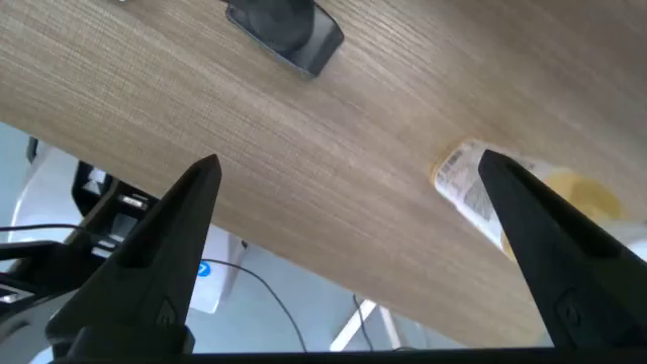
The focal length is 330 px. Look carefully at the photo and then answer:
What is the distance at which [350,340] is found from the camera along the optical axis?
1327 millimetres

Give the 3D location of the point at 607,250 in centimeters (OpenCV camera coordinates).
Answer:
(7.0, 1.7, 8.1)

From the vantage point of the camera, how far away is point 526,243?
0.102 metres

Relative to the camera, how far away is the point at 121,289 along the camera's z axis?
0.231 feet

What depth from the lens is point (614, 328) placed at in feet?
0.229

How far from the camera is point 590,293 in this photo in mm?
76

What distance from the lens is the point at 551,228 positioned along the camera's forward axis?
0.089 m

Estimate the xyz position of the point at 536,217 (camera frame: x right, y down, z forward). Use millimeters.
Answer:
(62, 11, 96)

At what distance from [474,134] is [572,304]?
0.249m

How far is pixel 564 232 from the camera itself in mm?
85

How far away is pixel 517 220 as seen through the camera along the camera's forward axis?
107 mm

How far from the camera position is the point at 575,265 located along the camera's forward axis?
0.080 meters

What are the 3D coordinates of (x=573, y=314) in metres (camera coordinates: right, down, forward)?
(0.062, 0.034, 0.082)

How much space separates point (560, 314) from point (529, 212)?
2.9 cm
